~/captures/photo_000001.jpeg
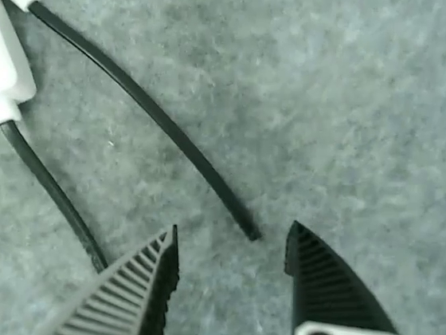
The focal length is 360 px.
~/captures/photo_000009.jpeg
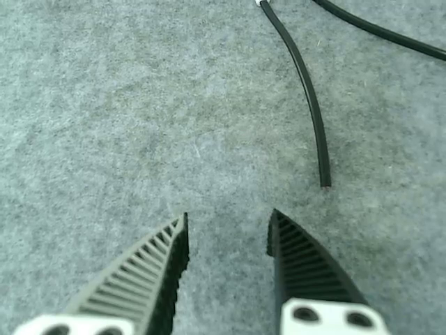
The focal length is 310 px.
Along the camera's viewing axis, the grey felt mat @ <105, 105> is 190 mm out.
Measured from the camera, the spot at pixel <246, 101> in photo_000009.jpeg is 184 mm away.
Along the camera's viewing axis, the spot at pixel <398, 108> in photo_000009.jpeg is 177 mm out.
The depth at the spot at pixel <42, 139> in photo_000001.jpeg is 142 mm.
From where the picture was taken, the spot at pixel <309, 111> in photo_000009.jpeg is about 180 mm away.
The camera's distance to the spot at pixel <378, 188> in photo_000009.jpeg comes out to 163 mm.
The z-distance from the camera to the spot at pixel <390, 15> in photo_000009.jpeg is 199 mm.
